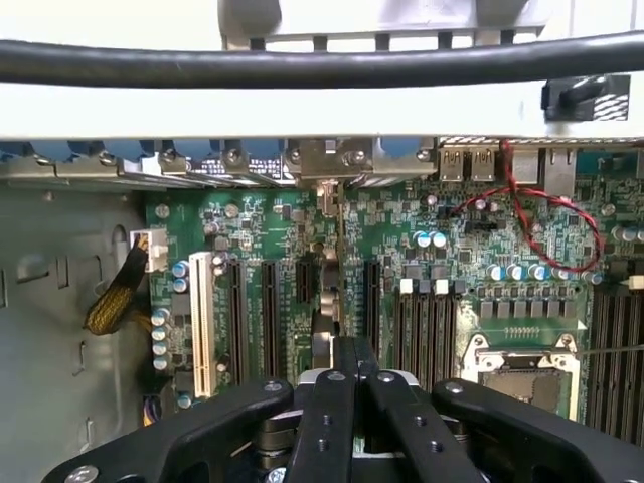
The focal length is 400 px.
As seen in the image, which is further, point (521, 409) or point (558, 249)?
point (558, 249)

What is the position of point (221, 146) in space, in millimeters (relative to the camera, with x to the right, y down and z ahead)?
(-31, -31, 123)

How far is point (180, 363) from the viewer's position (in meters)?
0.24

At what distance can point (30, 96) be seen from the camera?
0.08 metres

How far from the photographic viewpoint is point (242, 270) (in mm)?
235

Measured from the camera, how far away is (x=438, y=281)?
0.22 meters

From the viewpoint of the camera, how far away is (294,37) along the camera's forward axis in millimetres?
244

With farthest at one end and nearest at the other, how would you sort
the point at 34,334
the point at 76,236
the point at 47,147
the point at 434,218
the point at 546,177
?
the point at 434,218
the point at 546,177
the point at 76,236
the point at 34,334
the point at 47,147

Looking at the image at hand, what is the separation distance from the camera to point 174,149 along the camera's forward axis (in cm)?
12.5

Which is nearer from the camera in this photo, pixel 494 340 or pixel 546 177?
pixel 546 177

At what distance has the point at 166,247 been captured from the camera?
0.767 feet

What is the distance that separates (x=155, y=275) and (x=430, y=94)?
20.7 cm

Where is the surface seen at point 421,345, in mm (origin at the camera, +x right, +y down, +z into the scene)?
(61, 61, 243)

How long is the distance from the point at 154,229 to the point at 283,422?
160 mm

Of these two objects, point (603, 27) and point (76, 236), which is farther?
point (603, 27)

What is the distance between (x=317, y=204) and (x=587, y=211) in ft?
0.54

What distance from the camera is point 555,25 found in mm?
248

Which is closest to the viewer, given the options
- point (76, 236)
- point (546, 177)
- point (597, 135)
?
point (597, 135)

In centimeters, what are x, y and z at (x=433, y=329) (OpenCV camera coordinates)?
(6.9, 5.1, 24.2)

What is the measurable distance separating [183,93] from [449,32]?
0.22 meters

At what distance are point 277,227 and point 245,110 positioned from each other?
157mm

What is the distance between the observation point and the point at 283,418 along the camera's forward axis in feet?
0.33

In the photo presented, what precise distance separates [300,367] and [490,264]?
5.26 inches
